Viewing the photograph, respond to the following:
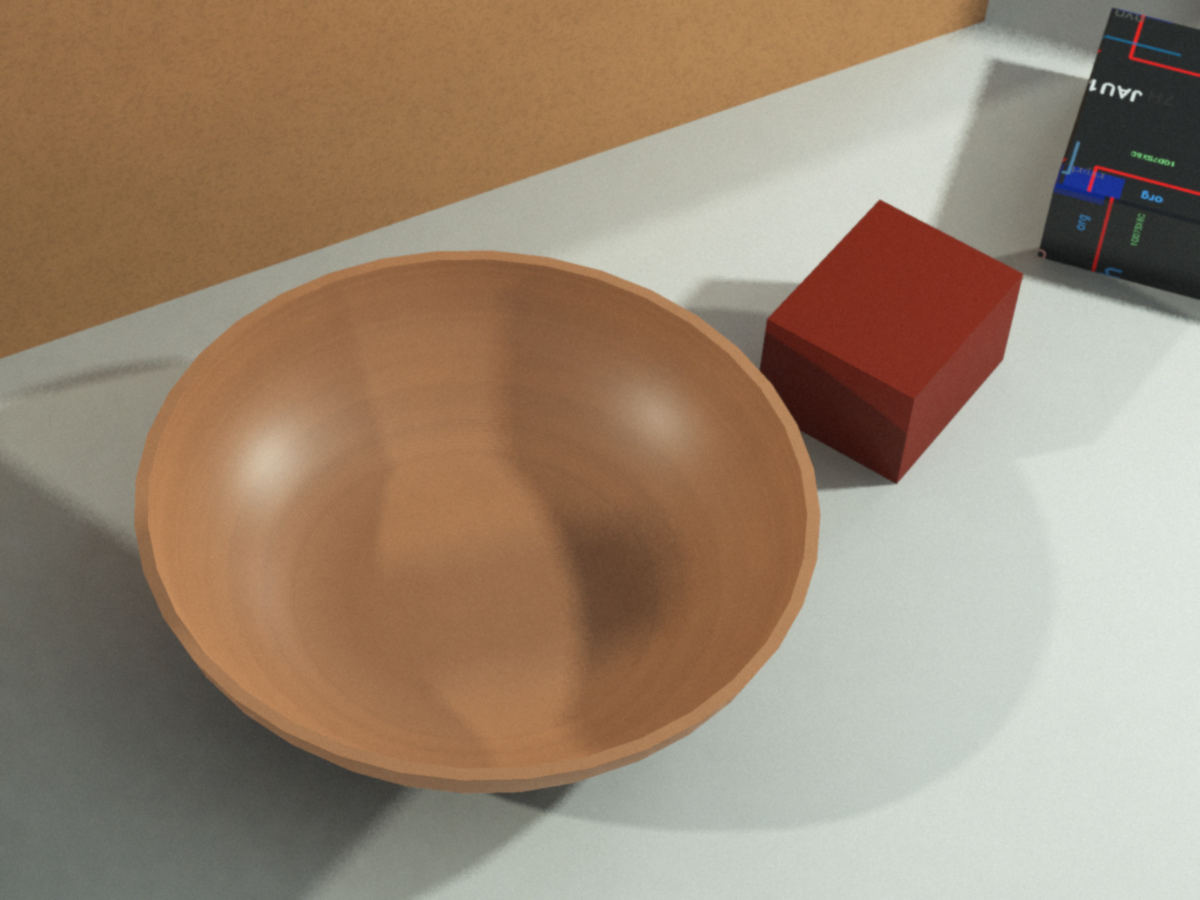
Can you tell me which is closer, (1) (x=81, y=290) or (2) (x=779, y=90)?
(1) (x=81, y=290)

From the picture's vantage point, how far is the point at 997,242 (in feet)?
2.675

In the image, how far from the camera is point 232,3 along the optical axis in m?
0.722

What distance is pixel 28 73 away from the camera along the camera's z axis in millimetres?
706

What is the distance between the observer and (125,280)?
77.1cm

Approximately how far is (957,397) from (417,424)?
13.3 centimetres

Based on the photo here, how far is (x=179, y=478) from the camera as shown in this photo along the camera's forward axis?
0.711m

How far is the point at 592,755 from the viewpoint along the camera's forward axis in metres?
0.655

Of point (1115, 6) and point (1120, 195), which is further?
point (1115, 6)

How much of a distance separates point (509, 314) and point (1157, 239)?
0.170 meters

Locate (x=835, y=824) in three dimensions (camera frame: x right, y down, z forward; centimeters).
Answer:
(5.2, 8.3, 69.4)

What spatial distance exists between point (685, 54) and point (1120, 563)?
180mm

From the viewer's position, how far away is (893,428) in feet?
2.451

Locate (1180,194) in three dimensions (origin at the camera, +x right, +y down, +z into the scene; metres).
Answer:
(0.147, -0.065, 0.792)

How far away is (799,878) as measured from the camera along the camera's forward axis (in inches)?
26.95

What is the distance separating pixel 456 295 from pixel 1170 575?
183 millimetres

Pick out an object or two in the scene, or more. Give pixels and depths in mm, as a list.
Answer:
- bowl (476,519): 739 mm
